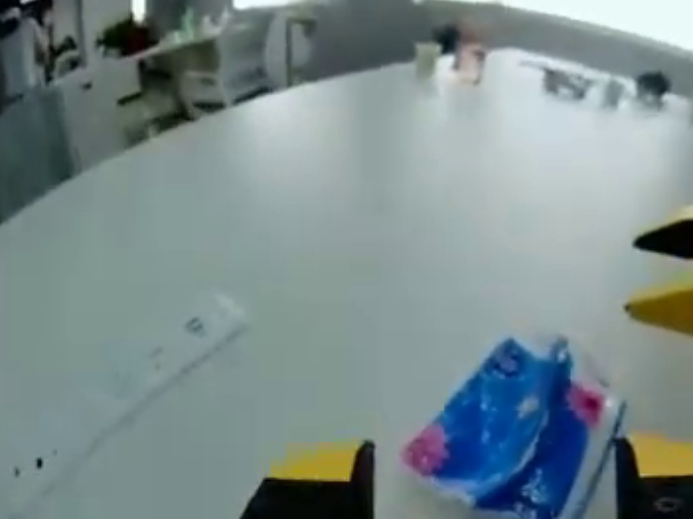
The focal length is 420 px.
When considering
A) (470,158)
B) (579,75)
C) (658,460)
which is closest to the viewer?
(658,460)

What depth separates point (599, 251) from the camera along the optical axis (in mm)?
389

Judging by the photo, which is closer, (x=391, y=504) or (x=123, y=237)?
(x=391, y=504)

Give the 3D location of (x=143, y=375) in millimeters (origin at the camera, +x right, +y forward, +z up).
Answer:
(-179, 316, -92)

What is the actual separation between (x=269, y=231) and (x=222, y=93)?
7.175 ft

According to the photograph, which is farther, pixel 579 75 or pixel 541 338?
pixel 579 75

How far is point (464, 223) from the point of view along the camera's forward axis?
44.6cm

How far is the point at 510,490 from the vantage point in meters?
0.19

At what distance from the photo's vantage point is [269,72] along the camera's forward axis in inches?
102.83

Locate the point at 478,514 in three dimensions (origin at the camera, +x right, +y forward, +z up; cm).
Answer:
(6.7, 20.5, -15.0)

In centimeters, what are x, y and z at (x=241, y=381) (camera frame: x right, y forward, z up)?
(-8.4, 30.6, -9.0)

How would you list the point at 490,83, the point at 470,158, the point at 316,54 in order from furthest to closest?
the point at 316,54 → the point at 490,83 → the point at 470,158

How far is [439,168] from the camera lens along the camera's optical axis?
22.07 inches

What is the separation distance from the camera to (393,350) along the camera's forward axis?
1.039 ft

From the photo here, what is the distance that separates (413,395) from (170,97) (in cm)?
450.9

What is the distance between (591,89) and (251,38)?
7.270ft

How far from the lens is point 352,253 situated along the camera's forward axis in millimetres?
420

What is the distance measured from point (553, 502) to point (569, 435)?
0.05 m

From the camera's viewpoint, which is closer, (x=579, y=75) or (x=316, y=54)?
(x=579, y=75)

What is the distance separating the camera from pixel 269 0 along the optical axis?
325.5 centimetres

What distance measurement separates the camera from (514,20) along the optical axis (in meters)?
1.88

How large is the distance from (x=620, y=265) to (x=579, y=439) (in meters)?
0.23

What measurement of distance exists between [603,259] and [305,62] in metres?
2.69
